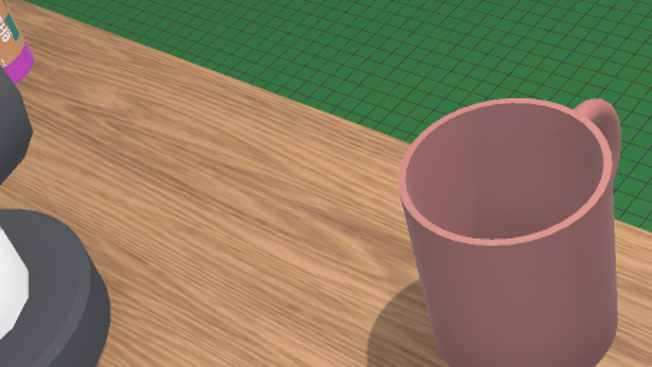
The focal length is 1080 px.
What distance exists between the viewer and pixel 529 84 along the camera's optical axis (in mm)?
1740

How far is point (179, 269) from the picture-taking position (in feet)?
1.811

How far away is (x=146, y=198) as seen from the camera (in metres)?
0.598

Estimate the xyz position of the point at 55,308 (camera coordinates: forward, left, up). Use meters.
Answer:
(0.501, 0.127, -0.059)

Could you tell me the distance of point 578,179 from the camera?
0.454 m

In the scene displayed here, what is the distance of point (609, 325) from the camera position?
45.1 cm

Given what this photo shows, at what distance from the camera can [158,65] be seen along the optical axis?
0.688 metres

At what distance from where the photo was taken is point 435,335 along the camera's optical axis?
0.470m

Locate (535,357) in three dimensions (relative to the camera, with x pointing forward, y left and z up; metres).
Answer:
(0.436, -0.085, -0.071)

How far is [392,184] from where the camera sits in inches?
22.16

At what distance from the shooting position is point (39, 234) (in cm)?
54.2

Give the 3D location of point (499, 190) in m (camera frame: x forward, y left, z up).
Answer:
(0.480, -0.077, -0.003)
